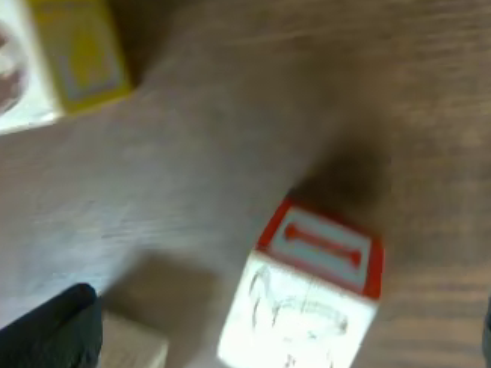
> Suppose the yellow-faced cube @ (15, 61) is dragged straight away from the red-faced cube @ (324, 246). Which way does it move in the camera's view, left or right?
Left
> If someone said the red-faced cube @ (324, 246) is to the right of the yellow-faced cube @ (15, 61) in this photo, would they be wrong?
No
